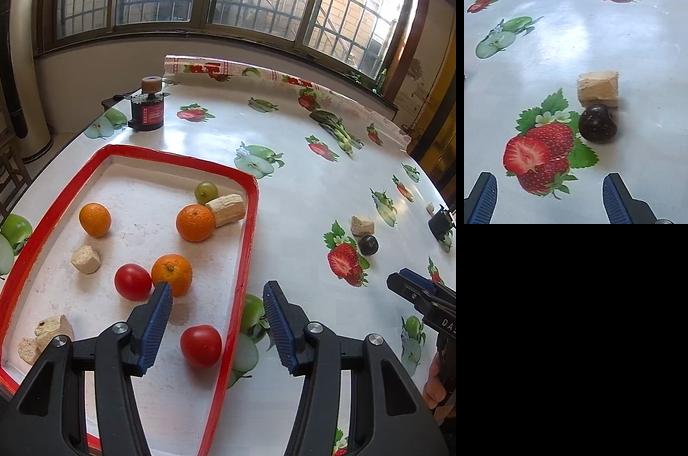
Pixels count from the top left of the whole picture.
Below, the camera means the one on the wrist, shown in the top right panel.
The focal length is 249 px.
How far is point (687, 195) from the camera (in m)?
0.133
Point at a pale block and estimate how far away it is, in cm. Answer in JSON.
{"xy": [598, 89], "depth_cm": 17.8}
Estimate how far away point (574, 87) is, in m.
0.220
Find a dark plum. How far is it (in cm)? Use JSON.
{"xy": [597, 124], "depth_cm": 16.6}
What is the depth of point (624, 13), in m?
0.273
